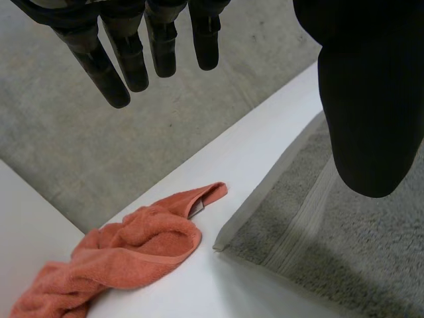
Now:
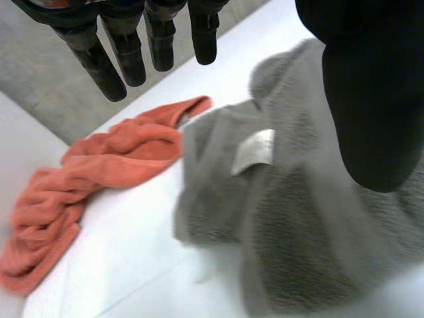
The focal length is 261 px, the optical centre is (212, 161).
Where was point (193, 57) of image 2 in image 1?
[210, 142]
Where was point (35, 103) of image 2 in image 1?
[57, 192]
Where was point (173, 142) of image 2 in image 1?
[186, 234]
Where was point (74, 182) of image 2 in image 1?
[76, 283]
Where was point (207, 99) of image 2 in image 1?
[223, 185]
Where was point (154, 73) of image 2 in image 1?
[172, 160]
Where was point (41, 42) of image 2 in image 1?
[70, 137]
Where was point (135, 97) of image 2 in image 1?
[153, 183]
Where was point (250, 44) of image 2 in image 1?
[264, 128]
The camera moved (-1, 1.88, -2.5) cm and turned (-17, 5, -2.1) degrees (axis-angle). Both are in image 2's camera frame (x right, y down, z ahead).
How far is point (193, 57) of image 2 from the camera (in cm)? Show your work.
In image 1: (210, 142)
Lens distortion: small
Without the rotation = (210, 142) rotated by (17, -5, 2.1) degrees = (188, 59)
Shift in x = 188 - 193 = -5 px, too small to triangulate
Depth ~ 67.4 cm
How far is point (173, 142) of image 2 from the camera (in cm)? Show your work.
In image 1: (186, 234)
Lens distortion: small
Without the rotation = (186, 234) rotated by (17, -5, 2.1) degrees = (163, 154)
Shift in y = 154 - 142 = 12 px
Pixels from centre = 154 - 161 = -7 px
Depth = (focal length * move down - pixels from centre * move ahead) / shift = (261 * 1.88 - (-7) * (-2.5)) / 12 = (490.68 - 17.5) / 12 = 473.18 / 12 = 39.4 cm
